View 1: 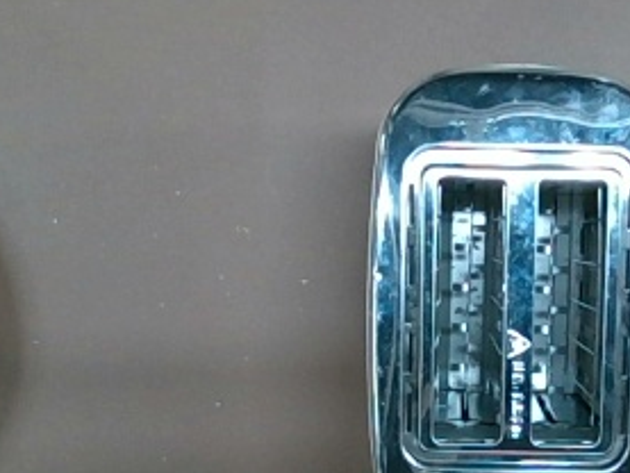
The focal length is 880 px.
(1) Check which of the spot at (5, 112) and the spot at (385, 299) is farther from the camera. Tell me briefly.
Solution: The spot at (5, 112).
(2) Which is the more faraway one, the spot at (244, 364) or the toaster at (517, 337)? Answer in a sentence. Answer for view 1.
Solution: That's the spot at (244, 364).
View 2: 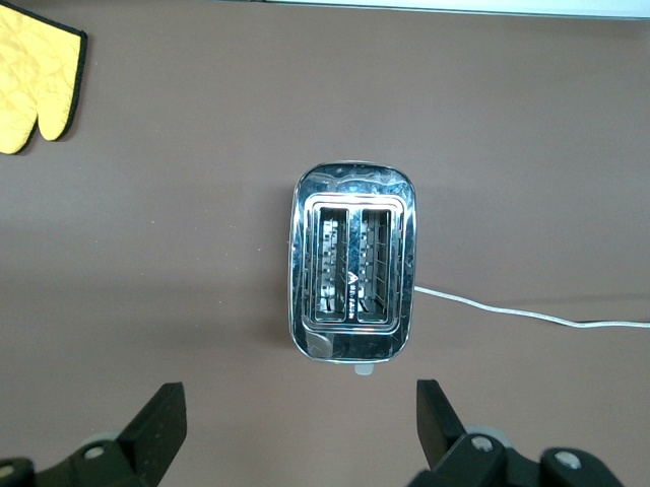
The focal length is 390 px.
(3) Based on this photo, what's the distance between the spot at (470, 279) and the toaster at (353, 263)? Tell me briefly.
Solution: Somewhere around 0.282m.
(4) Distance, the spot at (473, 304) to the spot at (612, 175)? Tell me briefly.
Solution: Looks like 0.327m.
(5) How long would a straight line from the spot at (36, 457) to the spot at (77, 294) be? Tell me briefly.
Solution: roughly 0.290m
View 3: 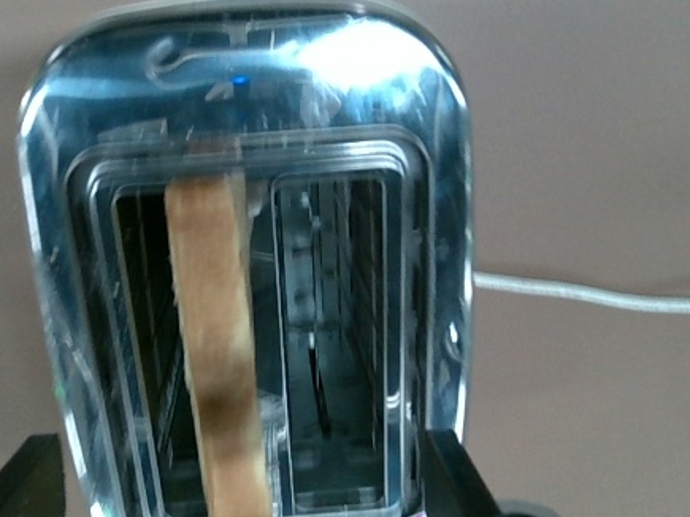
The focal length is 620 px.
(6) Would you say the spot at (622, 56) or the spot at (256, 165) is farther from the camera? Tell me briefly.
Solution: the spot at (622, 56)
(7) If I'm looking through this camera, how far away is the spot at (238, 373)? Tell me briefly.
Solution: Estimated at 0.203m.
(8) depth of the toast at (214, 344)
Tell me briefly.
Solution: Estimated at 0.197m.
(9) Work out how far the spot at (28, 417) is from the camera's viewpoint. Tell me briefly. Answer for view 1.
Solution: Approximately 0.682m.
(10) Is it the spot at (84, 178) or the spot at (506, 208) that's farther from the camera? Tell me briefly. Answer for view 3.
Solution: Probably the spot at (506, 208).
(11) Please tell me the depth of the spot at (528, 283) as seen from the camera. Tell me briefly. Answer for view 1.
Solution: 0.447m from the camera.
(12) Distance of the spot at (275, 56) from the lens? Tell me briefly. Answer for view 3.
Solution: 0.188m.
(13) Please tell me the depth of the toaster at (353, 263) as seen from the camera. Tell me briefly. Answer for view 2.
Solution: 0.486m, roughly.
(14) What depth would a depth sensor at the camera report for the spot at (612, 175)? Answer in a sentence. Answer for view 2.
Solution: The spot at (612, 175) sits about 0.667m away.
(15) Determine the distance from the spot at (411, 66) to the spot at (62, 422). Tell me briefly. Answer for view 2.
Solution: Looks like 0.845m.
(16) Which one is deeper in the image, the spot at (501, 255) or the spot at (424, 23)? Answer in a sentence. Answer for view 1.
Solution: The more distant is the spot at (424, 23).
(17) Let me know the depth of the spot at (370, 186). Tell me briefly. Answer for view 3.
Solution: 0.216m from the camera.
